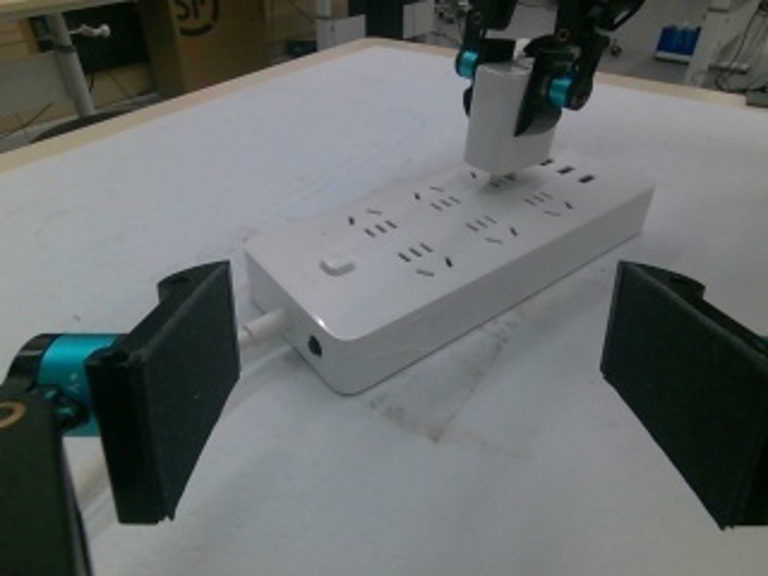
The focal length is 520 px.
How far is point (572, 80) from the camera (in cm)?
23.1
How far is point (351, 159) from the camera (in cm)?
38.3
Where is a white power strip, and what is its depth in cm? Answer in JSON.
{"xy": [390, 272], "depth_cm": 22.0}
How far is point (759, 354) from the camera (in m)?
0.069
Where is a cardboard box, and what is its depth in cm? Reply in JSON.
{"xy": [207, 34], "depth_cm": 236.8}
